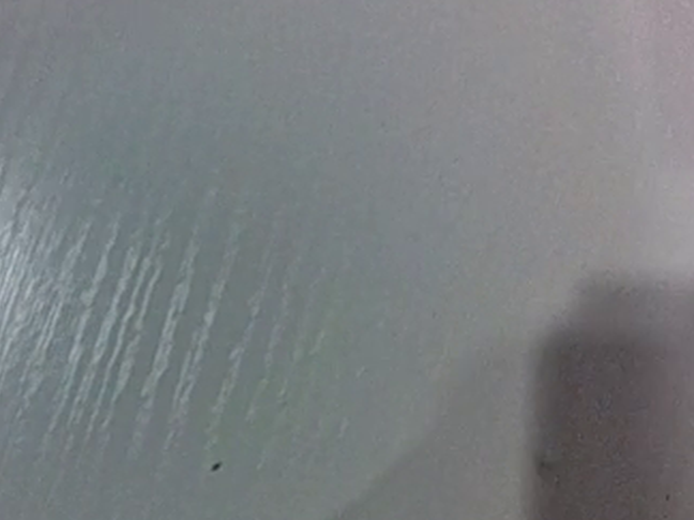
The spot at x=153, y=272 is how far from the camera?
94 millimetres
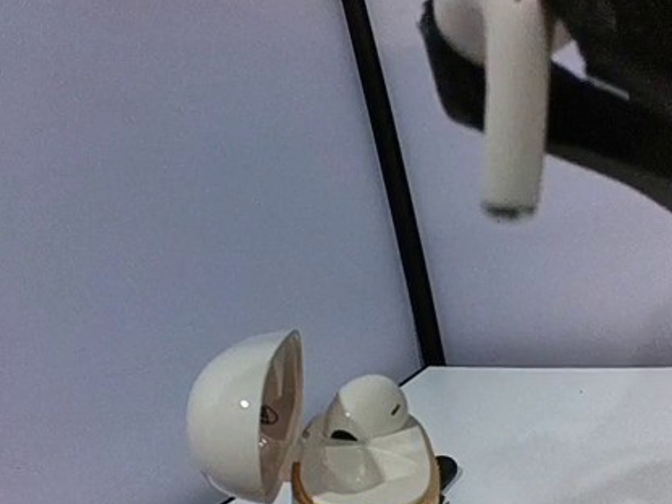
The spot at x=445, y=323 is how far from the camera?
981 millimetres
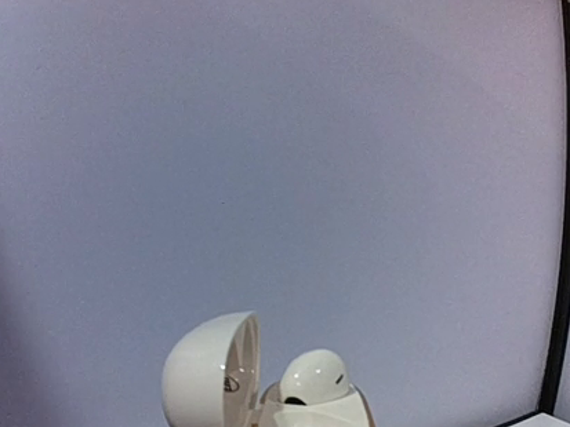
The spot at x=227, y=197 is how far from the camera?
587 millimetres
